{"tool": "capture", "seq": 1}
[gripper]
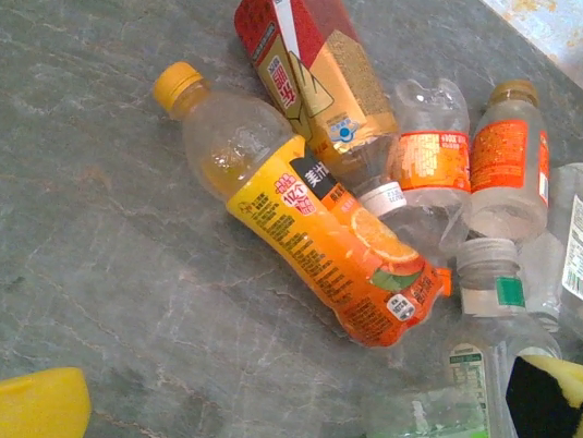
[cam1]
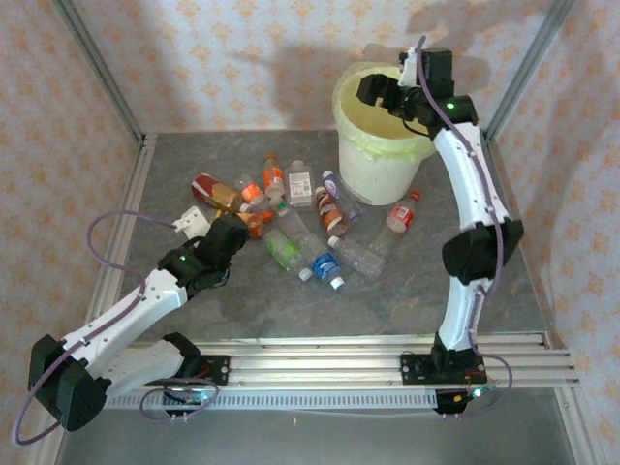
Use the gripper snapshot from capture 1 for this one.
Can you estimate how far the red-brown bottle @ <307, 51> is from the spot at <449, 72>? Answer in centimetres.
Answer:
20
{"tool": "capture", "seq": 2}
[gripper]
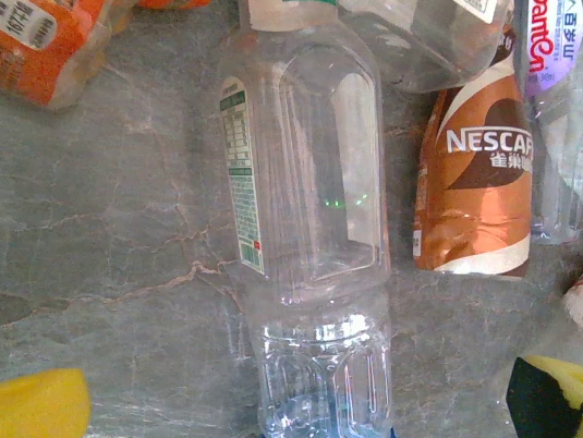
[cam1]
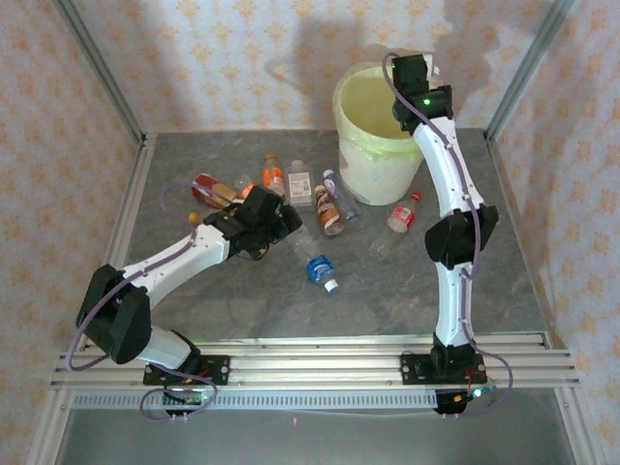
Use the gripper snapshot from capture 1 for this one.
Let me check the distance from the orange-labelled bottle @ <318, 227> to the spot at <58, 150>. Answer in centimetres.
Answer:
16
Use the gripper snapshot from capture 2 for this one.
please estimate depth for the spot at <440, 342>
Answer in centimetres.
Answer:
28
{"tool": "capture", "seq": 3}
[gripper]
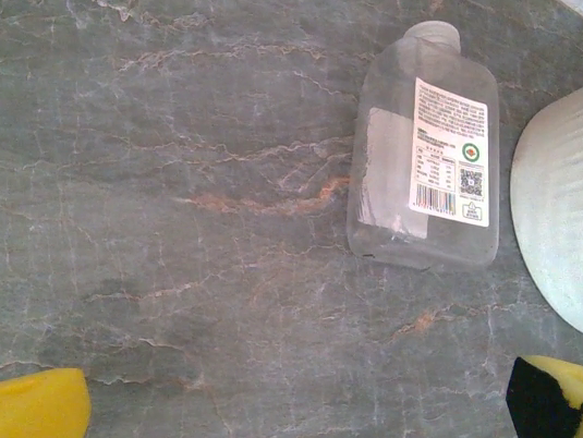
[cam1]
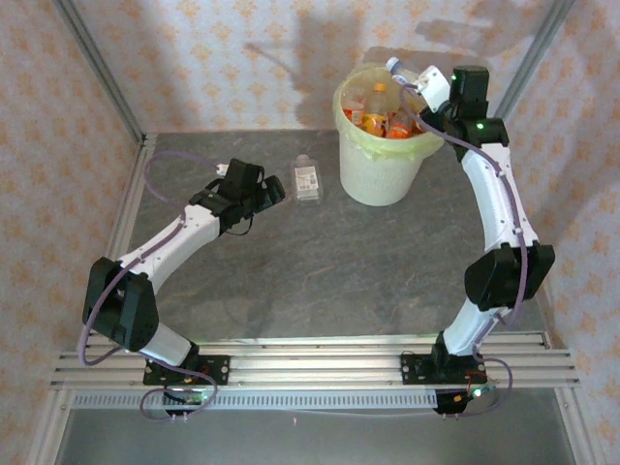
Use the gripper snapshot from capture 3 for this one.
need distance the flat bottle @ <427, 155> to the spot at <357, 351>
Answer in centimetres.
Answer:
13
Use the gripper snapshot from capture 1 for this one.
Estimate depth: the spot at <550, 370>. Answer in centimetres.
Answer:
8
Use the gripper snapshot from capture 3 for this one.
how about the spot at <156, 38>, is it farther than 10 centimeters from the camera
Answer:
Yes.
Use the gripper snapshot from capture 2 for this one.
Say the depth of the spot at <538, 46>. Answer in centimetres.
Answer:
24
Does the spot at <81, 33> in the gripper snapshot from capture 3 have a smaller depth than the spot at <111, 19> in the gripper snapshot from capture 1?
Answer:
Yes.
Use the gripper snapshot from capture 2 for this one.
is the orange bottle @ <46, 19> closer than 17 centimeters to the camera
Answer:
Yes.
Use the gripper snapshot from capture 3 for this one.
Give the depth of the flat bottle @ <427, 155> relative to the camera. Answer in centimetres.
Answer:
26
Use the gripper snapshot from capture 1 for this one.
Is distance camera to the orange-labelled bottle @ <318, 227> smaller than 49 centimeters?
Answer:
Yes.
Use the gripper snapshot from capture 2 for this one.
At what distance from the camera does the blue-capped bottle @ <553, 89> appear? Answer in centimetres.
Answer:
24
